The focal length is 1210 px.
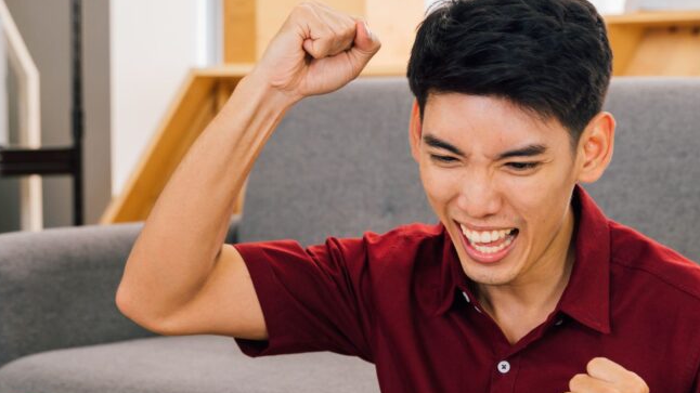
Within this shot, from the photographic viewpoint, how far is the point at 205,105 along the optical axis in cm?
362

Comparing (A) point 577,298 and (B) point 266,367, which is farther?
(B) point 266,367

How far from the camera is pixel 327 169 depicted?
240cm

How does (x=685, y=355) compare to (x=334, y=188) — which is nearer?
(x=685, y=355)

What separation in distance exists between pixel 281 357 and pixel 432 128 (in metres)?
1.03

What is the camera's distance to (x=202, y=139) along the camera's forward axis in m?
1.29

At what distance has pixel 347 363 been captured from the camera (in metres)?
2.05

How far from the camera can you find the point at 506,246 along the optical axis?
1152mm

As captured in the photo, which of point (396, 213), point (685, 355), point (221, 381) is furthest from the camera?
point (396, 213)

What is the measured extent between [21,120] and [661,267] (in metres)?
2.33

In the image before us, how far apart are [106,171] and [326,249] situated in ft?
8.02

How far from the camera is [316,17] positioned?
49.9 inches

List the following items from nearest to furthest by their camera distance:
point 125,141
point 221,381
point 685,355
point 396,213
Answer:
point 685,355, point 221,381, point 396,213, point 125,141

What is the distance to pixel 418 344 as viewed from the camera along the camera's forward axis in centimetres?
127

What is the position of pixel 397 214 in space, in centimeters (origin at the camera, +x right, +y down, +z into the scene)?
(9, 4, 231)

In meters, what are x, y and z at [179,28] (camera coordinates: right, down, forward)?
(-0.54, -0.53, 3.90)

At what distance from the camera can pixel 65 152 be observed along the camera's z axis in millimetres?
3034

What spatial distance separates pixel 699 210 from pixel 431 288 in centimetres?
88

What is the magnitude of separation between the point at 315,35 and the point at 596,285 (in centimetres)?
38

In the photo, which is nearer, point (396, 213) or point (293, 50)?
point (293, 50)

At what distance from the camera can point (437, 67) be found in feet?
3.81

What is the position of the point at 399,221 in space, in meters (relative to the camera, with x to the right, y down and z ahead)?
(0.09, 0.05, 2.30)

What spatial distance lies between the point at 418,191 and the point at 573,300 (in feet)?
3.73
